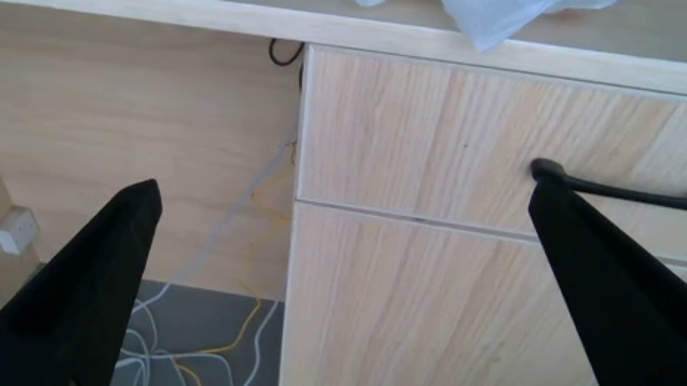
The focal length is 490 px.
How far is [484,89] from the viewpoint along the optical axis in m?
0.299

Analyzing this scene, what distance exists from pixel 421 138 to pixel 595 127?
0.106 metres

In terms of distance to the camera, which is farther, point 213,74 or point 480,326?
point 213,74

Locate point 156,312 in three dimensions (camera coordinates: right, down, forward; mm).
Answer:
(-478, 306, 1195)

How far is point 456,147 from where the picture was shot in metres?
0.327

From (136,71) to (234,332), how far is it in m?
0.652

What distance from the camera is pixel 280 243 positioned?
112.6 cm

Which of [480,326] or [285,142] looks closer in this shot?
[480,326]

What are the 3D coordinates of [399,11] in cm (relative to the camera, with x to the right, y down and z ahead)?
(3.2, -10.7, 29.2)

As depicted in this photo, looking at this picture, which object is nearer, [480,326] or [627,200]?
[627,200]

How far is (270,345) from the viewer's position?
115.8cm

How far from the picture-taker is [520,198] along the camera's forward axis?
35.2 centimetres

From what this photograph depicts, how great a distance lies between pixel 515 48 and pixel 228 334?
1.060m

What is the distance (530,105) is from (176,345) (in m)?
1.073

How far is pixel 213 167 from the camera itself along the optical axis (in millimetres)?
1003

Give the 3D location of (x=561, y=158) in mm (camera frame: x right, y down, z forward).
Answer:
(142, -22, 326)

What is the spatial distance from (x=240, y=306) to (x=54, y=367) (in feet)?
3.957

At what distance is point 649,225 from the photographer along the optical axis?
0.356 metres

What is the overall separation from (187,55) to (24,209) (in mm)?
643

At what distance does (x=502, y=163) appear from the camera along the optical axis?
0.333 m

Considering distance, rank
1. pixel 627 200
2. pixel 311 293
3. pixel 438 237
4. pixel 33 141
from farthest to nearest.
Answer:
pixel 33 141
pixel 311 293
pixel 438 237
pixel 627 200

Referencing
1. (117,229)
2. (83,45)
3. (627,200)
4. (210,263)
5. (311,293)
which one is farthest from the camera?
(210,263)

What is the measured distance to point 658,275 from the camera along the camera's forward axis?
3.72 inches
